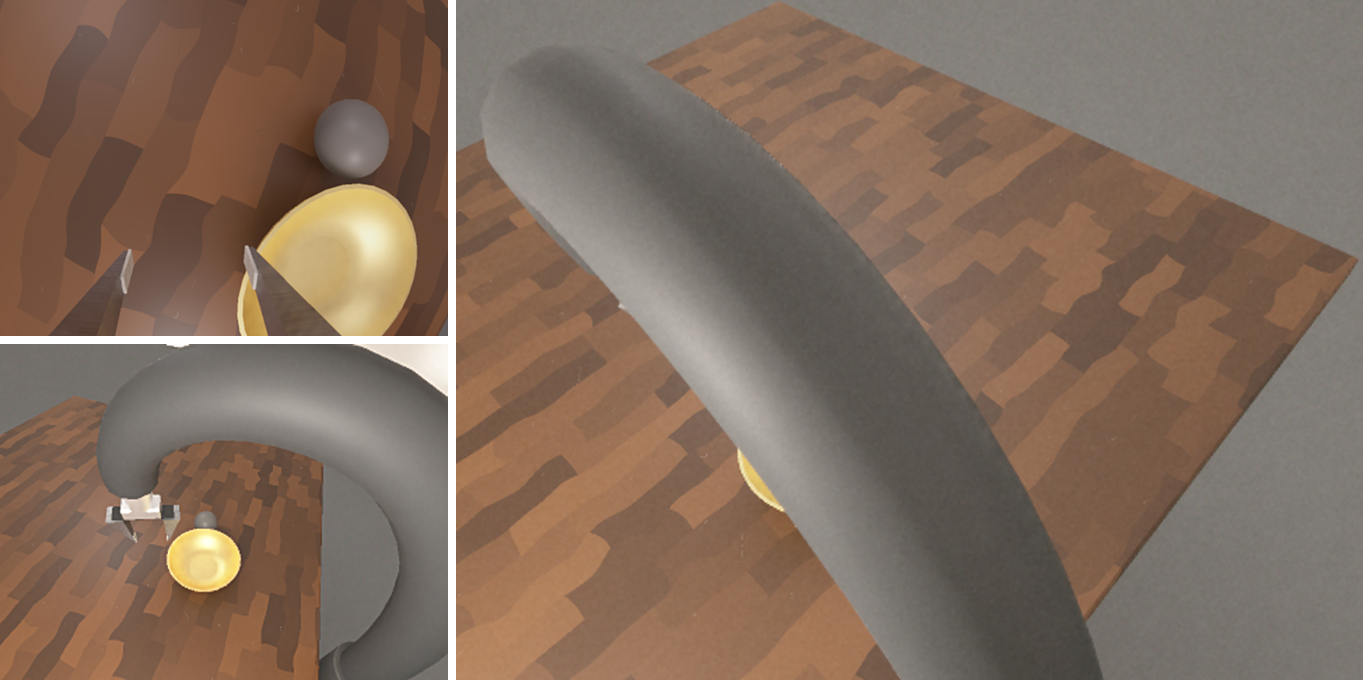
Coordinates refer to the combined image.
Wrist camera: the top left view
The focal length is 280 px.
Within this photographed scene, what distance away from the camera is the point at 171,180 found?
200mm

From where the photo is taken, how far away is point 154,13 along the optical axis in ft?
0.64

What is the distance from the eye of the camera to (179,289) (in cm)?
20.3

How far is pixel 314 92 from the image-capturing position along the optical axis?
0.702ft

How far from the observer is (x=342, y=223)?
8.41 inches

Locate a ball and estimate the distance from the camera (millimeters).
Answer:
(351, 138), 164 millimeters

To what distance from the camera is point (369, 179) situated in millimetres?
224

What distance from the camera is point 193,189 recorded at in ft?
0.66

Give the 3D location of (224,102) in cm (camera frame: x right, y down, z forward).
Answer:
(0.0, -4.8, 20.4)

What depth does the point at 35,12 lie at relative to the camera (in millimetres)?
178

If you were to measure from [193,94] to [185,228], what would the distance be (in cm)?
9.9

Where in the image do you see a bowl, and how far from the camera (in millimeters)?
[339,264], 218 millimeters

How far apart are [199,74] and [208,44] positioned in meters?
0.03

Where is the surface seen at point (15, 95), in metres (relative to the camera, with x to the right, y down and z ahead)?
(-0.170, -0.059, 0.179)
